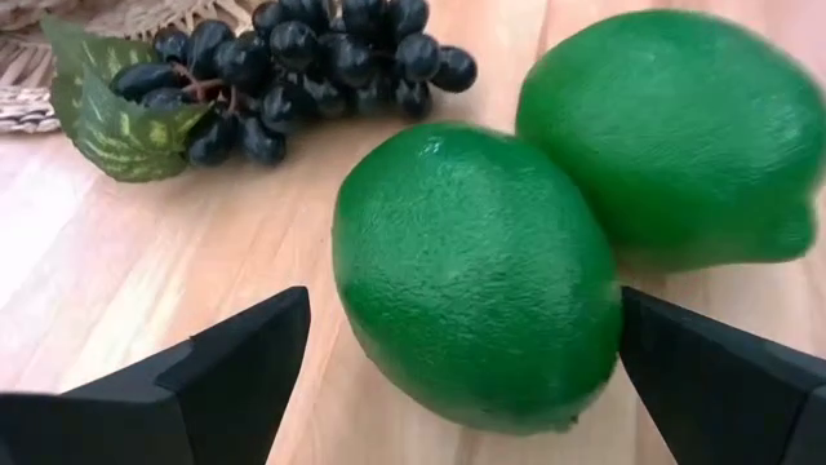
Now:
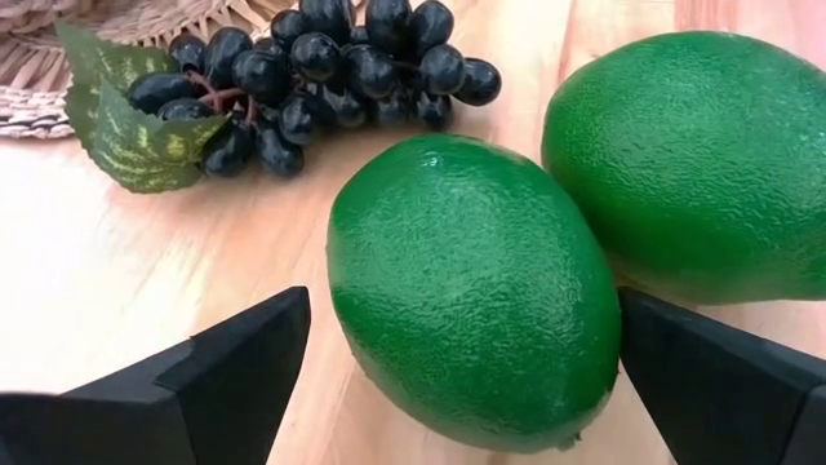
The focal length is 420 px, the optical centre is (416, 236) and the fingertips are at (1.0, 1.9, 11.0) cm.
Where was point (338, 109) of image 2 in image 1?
[318, 97]
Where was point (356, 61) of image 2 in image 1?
[335, 50]
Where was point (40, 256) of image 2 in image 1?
[28, 246]
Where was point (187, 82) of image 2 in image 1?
[171, 72]
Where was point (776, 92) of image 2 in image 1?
[732, 60]
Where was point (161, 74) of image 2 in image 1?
[145, 65]
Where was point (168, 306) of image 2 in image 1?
[152, 295]
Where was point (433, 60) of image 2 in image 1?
[408, 47]
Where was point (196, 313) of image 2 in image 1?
[180, 301]
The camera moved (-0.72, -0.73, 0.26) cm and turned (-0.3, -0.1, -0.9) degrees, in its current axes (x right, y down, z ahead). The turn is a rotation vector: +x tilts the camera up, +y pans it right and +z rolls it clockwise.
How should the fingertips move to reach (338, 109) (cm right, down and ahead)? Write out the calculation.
Match in image 1: (318, 97)
Lens distortion: small
With the camera's turn undone = (318, 97) rotated by (0.3, 0.1, 0.9) degrees = (321, 93)
Disparity in x = 321 - 338 = -17 px
Pixels from centre = 321 - 416 = -95 px
Depth = (focal length · move right - pixels from centre · move ahead) / disparity = (420 · (-0.72) - (-95) · 0.26) / (-17) = (-302.4 - (-24.7)) / (-17) = -277.7 / (-17) = 16.3 cm
Right of the camera = (x - centre x) · depth / focal length = (338 - 416) · 16.3 / 420 = -3.0 cm
Down from the camera = (y - centre y) · depth / focal length = (109 - 236) · 16.3 / 420 = -4.9 cm
From the fingertips = (right, down, depth) - fingertips = (-3.0, -4.9, 16.3) - (1.0, 1.9, 11.0) = (-4.0, -6.8, 5.3) cm
Between the fingers? no
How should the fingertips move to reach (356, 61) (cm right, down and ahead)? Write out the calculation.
Match in image 1: (335, 50)
Lens distortion: small, but the parallax is too slight for a reliable depth
Estimated depth ≈ 15.2 cm
Right of the camera = (x - centre x) · depth / focal length = (356 - 416) · 15.2 / 420 = -2.2 cm
Down from the camera = (y - centre y) · depth / focal length = (61 - 236) · 15.2 / 420 = -6.3 cm
From the fingertips = (right, down, depth) - fingertips = (-2.2, -6.3, 15.2) - (1.0, 1.9, 11.0) = (-3.2, -8.2, 4.2) cm
Between the fingers? no
